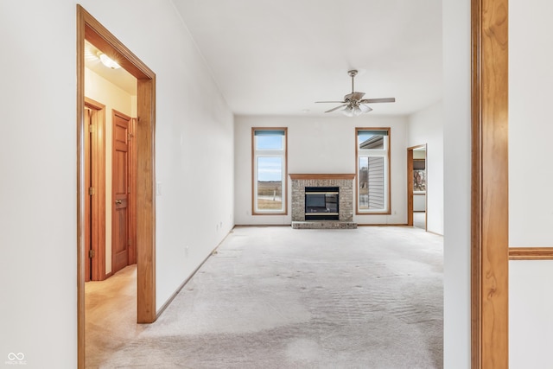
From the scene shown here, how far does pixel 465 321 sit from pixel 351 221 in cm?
612

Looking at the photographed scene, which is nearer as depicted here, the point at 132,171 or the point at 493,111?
the point at 493,111

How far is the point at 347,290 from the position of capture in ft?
9.64

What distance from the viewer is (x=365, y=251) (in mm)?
4676

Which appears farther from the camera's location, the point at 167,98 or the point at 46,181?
the point at 167,98

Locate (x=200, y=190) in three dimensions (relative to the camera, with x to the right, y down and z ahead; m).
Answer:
(-1.00, 0.08, 3.76)

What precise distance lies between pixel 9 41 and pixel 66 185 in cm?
61

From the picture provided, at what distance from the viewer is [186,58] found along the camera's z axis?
3203 millimetres

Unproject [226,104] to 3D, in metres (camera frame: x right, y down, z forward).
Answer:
(-1.09, -1.76, 6.23)

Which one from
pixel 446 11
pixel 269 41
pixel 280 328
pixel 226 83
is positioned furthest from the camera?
pixel 226 83

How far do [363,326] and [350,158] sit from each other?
5.84m

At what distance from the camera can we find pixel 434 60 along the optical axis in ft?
13.4

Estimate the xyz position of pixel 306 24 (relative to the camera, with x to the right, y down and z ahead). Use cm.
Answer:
(33, -175, 312)

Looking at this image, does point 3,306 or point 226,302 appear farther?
point 226,302

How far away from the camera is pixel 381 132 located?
7699 mm

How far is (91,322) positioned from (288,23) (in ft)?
11.1

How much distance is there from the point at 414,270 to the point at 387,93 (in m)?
3.56

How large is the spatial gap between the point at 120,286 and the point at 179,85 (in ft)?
7.47

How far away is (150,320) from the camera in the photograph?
225 centimetres

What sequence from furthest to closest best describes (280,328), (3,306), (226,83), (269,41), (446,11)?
(226,83), (269,41), (280,328), (446,11), (3,306)

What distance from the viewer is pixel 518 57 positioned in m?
1.31

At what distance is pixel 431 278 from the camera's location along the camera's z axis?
331 cm

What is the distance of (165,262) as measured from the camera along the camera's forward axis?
2.54 metres
